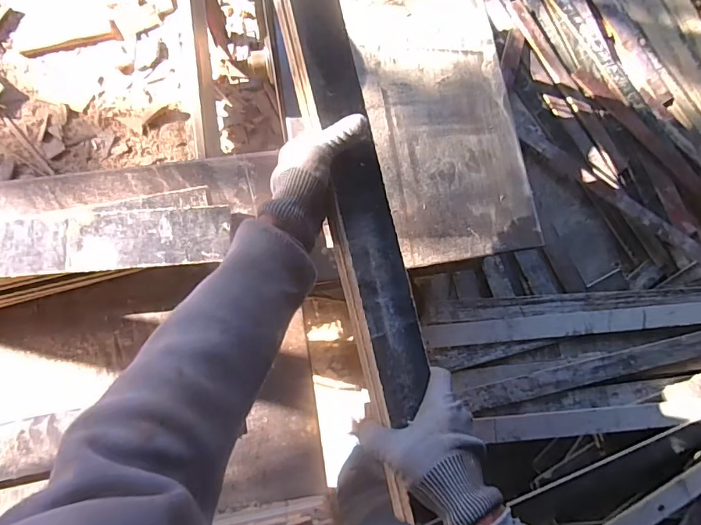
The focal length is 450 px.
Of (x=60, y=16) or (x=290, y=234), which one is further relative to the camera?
(x=60, y=16)

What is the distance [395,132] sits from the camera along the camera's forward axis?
735 mm

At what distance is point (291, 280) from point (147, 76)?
0.564 meters

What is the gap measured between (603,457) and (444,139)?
3.801ft

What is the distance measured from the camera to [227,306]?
37.6 centimetres

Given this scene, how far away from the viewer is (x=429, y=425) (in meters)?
0.445

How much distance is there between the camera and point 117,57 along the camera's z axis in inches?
30.24

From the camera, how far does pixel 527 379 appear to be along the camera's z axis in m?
1.363

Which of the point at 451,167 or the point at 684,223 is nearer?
the point at 451,167

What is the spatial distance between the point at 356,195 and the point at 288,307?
0.139 m

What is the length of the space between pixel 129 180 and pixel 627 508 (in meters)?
1.566

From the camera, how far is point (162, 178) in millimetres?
687

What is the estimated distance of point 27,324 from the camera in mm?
646

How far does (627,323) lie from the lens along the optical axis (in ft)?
4.726

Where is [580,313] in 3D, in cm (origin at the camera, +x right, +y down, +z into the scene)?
(73.0, 15.8, 142.6)

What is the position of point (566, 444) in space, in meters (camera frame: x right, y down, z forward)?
(0.651, 0.543, 1.384)

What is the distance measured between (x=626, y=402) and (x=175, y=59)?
152.5 cm

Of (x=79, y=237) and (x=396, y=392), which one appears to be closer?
(x=396, y=392)

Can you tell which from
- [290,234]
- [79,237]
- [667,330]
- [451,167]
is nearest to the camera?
[290,234]

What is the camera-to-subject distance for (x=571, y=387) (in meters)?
1.380

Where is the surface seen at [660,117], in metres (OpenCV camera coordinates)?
(1.139, -0.534, 1.585)

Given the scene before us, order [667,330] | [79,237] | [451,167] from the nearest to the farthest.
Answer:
[79,237] → [451,167] → [667,330]

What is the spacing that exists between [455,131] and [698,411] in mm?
1289
